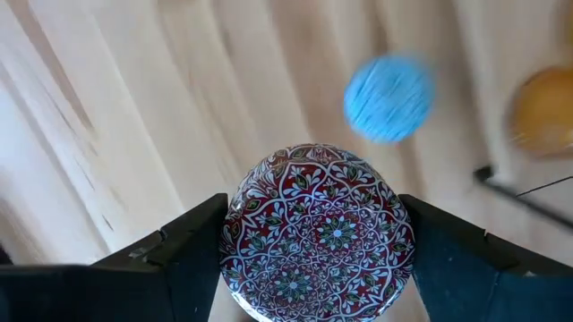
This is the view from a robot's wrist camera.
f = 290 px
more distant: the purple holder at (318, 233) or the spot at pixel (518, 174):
the spot at pixel (518, 174)
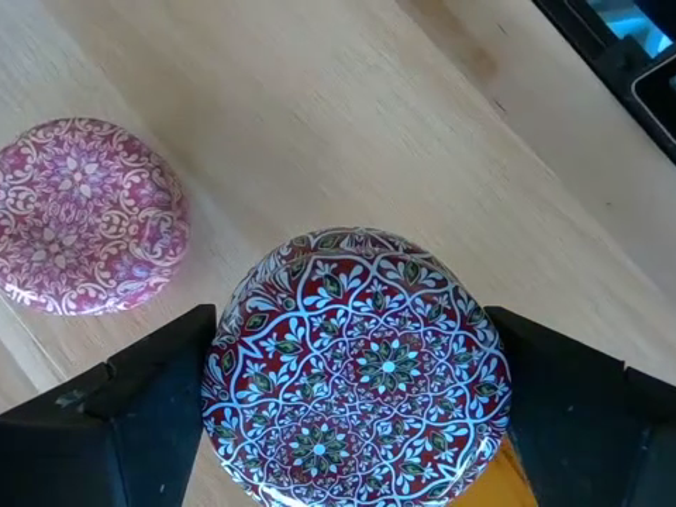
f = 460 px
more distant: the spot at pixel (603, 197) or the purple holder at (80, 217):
the spot at pixel (603, 197)
